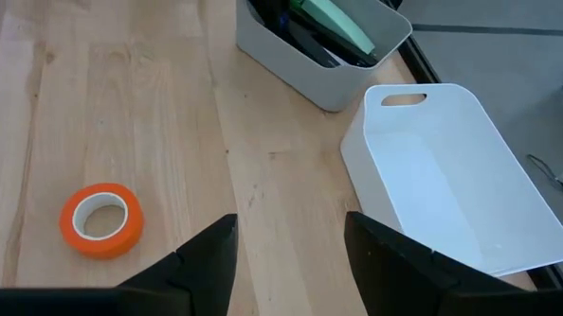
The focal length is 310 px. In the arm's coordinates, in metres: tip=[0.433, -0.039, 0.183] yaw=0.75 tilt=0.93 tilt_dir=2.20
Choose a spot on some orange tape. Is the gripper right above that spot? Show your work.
Orange tape: pixel (99, 195)
Going straight down, the gripper lands at: (238, 304)
Error right in the picture ≈ -0.127 m
Error up in the picture ≈ 0.078 m
Picture right, in the arm's axes = (cos(yaw), sin(yaw)) = (cos(0.75), sin(0.75)) = (0.732, 0.682)
Picture up, in the arm's axes = (-sin(yaw), cos(yaw)) = (-0.682, 0.732)
Move = error right * picture right + error up * picture up = -0.127 * (0.732, 0.682) + 0.078 * (-0.682, 0.732) = (-0.146, -0.030) m
New position = tip + move = (0.433, -0.039) + (-0.146, -0.030) = (0.287, -0.069) m
Distance to move = sqrt((-0.146)^2 + (-0.030)^2) = 0.149 m
Lined up (within 0.02 m)? 0.149 >= 0.02, so no
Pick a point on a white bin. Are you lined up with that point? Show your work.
White bin: pixel (444, 185)
Going straight down, the gripper lands at: (238, 304)
Error right in the picture ≈ 0.238 m
Error up in the picture ≈ 0.135 m
Picture right, in the arm's axes = (cos(yaw), sin(yaw)) = (cos(0.75), sin(0.75)) = (0.732, 0.682)
Picture up, in the arm's axes = (-sin(yaw), cos(yaw)) = (-0.682, 0.732)
Move = error right * picture right + error up * picture up = 0.238 * (0.732, 0.682) + 0.135 * (-0.682, 0.732) = (0.082, 0.261) m
New position = tip + move = (0.433, -0.039) + (0.082, 0.261) = (0.515, 0.222) m
Distance to move = sqrt(0.082^2 + 0.261^2) = 0.274 m
Lined up (within 0.02 m)? 0.274 >= 0.02, so no
